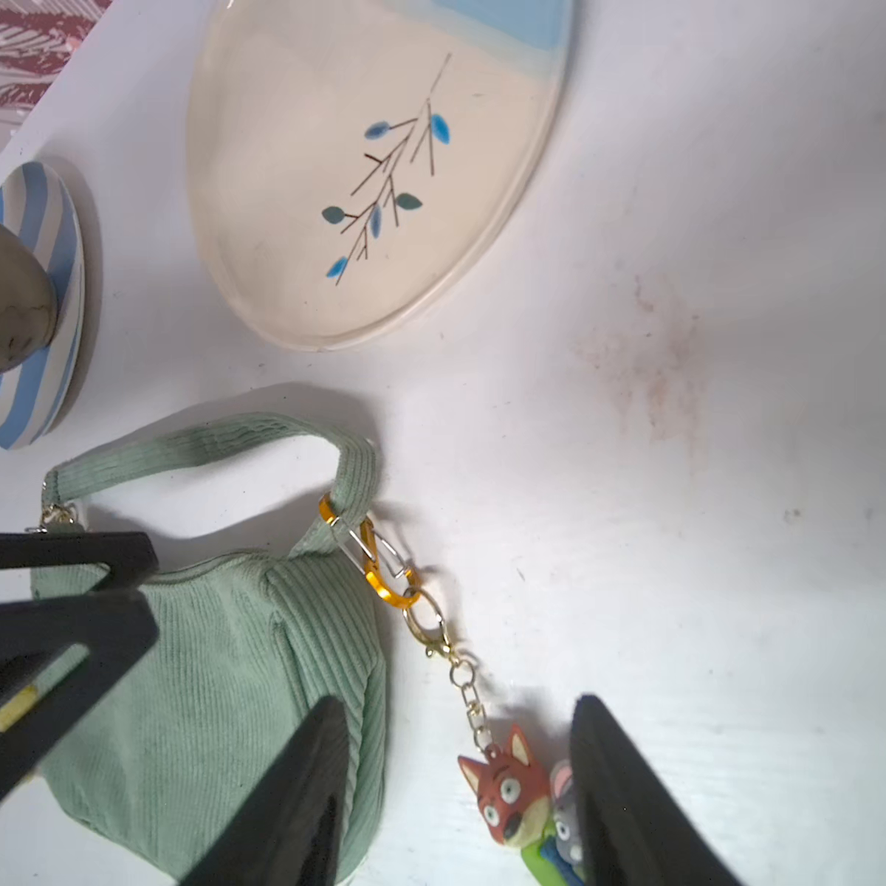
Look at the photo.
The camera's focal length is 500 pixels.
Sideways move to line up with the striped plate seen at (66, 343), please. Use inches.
10.8 in to the left, approximately.
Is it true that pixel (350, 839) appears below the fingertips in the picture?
Yes.
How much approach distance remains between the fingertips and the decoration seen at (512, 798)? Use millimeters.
31 mm along the approach axis.
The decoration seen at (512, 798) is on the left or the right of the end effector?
Right, I think.
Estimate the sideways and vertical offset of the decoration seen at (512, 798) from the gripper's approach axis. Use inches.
It's 0.7 in to the right and 3.1 in down.
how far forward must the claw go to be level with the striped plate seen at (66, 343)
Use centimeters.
27.1 cm more.
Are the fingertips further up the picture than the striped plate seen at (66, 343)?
No.
